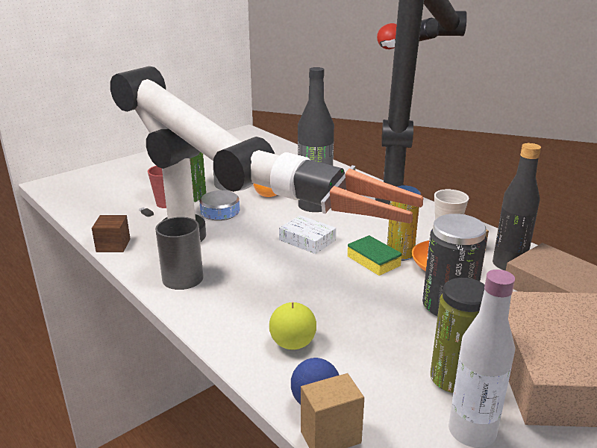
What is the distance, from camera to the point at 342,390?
2.367ft

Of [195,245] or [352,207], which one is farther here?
[195,245]

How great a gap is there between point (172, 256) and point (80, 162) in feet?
2.115

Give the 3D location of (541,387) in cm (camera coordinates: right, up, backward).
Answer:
(30.0, -20.2, -74.4)

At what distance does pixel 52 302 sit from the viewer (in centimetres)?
161.4

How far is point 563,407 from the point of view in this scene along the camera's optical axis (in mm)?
758

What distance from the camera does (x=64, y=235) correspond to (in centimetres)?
126.3

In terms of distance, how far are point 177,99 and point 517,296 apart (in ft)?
2.129

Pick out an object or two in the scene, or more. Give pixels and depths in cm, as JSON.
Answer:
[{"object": "sponge", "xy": [374, 254], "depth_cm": 109.5}, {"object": "block", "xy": [110, 234], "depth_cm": 114.1}]

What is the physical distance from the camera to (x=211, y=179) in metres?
1.465

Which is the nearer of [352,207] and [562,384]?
[562,384]

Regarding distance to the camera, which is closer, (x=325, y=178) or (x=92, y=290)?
(x=325, y=178)

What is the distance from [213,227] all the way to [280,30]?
3.685 metres

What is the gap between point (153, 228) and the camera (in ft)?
4.081

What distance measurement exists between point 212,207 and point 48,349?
1420mm

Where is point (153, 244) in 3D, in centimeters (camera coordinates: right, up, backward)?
(-28.6, -4.0, -118.7)

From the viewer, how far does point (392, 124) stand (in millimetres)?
1236

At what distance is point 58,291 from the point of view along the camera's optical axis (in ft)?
5.296
